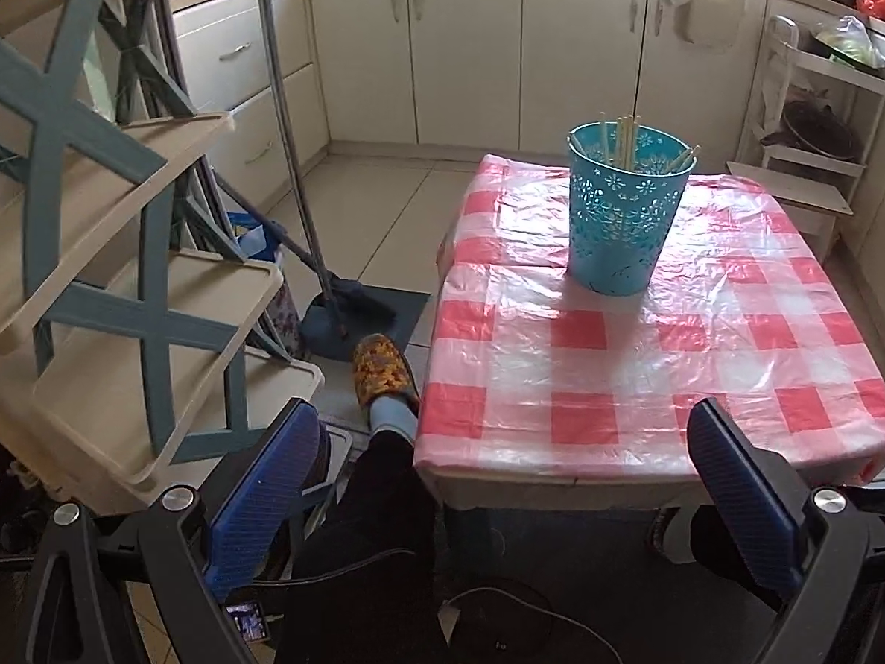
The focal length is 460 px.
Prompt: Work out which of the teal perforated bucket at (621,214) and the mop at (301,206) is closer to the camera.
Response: Closer: the teal perforated bucket

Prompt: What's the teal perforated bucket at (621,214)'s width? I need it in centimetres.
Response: 11.6 centimetres, roughly.

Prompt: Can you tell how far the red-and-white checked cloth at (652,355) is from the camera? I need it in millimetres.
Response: Looks like 442 millimetres.

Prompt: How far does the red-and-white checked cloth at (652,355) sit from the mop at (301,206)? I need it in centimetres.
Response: Estimated: 58.0 centimetres.

